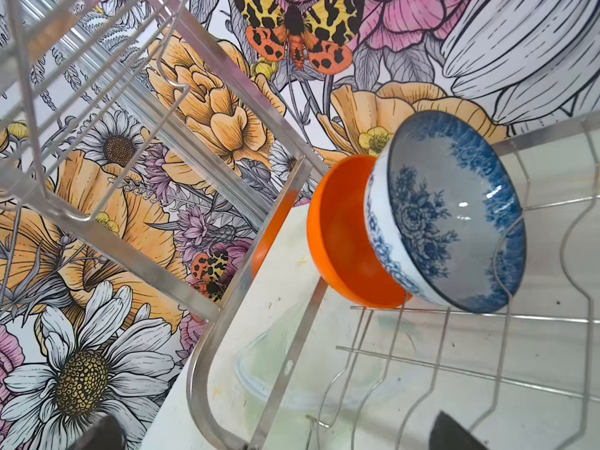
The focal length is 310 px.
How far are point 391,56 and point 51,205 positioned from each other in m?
0.33

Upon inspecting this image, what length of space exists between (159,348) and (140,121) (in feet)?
1.37

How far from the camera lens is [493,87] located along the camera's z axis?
324 millimetres

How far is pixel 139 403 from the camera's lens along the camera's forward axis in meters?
0.55

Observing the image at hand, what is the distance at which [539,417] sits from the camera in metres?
0.19

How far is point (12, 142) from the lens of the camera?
1.570 ft

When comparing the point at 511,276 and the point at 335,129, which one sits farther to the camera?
the point at 335,129

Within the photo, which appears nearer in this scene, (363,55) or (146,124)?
(363,55)

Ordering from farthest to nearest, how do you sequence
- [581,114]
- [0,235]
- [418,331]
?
[0,235] → [581,114] → [418,331]

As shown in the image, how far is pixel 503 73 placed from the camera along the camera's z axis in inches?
12.25

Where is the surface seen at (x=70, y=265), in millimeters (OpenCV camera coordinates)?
(-401, 67, 508)

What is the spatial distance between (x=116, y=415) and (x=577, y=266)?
0.68 meters

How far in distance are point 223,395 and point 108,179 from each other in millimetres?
417

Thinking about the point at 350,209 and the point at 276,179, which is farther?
the point at 276,179

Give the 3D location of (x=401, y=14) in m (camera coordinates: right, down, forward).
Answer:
(0.090, -0.178, 0.312)

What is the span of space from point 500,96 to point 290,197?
0.23 meters

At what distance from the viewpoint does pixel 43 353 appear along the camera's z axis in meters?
0.47

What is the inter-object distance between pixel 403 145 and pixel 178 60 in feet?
1.39

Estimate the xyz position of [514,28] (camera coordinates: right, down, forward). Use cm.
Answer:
(17.1, -14.6, 28.3)

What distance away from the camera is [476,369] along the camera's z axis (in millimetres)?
230

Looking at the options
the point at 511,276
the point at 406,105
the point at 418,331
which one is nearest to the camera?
the point at 511,276

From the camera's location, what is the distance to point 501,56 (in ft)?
0.99

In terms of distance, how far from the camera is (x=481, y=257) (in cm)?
22.6
